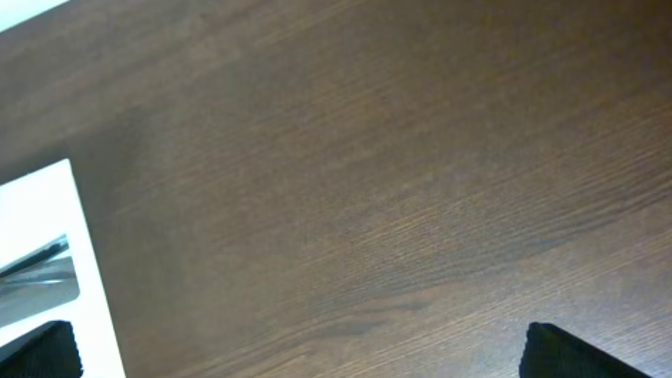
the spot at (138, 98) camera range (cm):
43.5
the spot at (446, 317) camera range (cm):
38.3
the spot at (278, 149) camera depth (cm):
41.8
